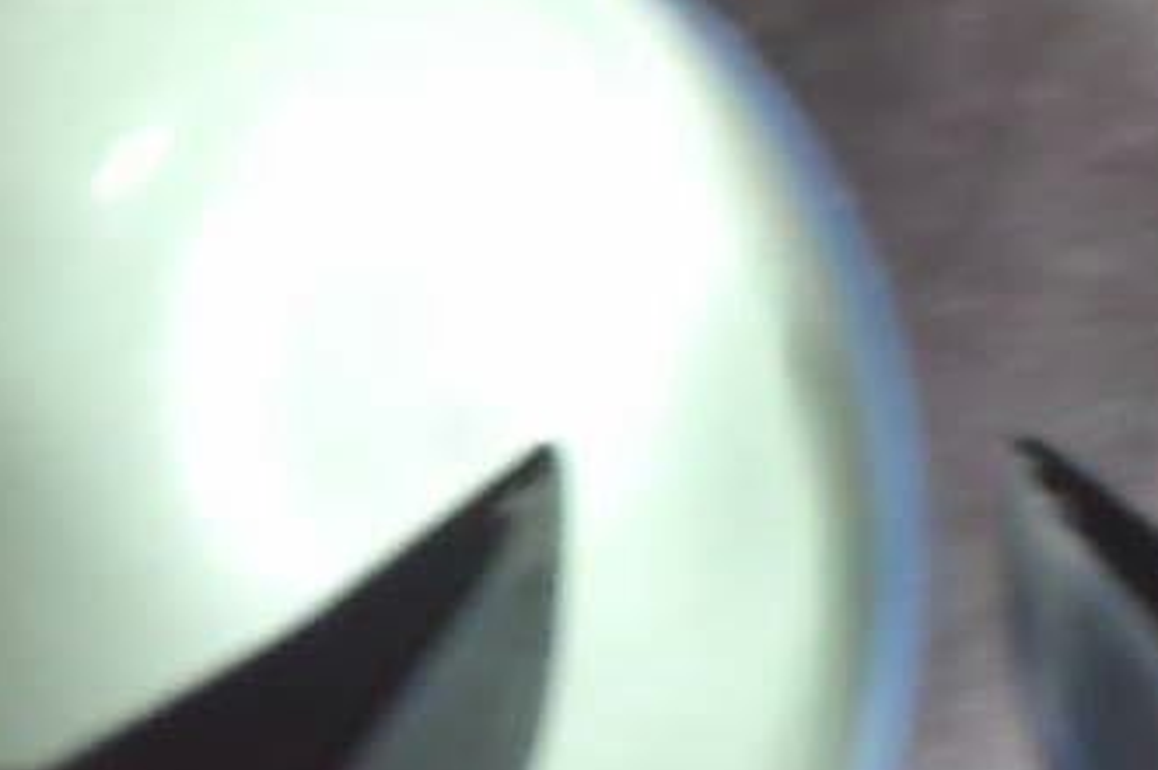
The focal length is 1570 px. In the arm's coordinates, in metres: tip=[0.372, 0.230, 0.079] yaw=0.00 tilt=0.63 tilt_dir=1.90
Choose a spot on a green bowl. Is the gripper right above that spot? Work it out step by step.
Green bowl: pixel (169, 393)
Spot straight below the gripper: (818, 485)
Error right in the picture ≈ -0.092 m
Error up in the picture ≈ 0.012 m
Picture right, in the arm's axes = (cos(yaw), sin(yaw)) = (cos(0.00), sin(0.00)) = (1.000, 0.000)
Picture up, in the arm's axes = (-sin(yaw), cos(yaw)) = (0.000, 1.000)
Move = error right × picture right + error up × picture up = -0.092 × (1.000, 0.000) + 0.012 × (0.000, 1.000) = (-0.092, 0.012) m
Goal = tip + move = (0.372, 0.230) + (-0.092, 0.012) = (0.280, 0.242) m
Distance to move = √((-0.092)² + 0.012²) = 0.093 m
Lined up (within 0.02 m)? 0.093 ≥ 0.02, so no
